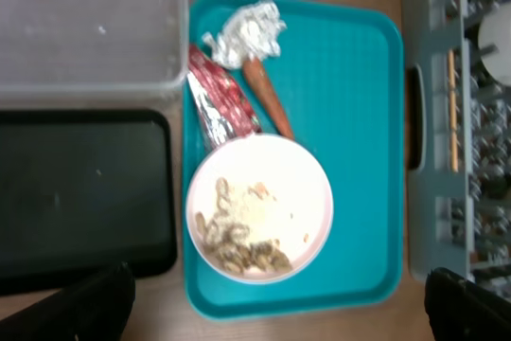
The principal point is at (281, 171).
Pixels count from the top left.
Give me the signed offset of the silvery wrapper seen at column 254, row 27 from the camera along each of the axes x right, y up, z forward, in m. (-0.032, 0.172, 0.368)
